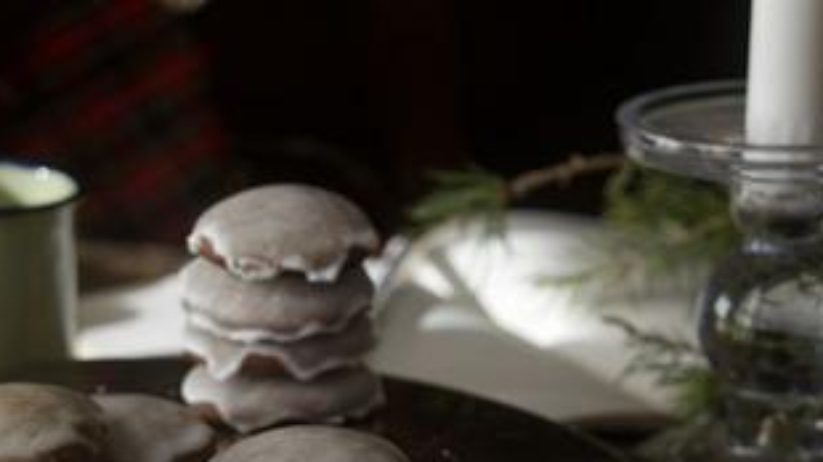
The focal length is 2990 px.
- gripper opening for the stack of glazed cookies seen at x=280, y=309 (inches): 2.8
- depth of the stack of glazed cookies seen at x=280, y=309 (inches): 35.3
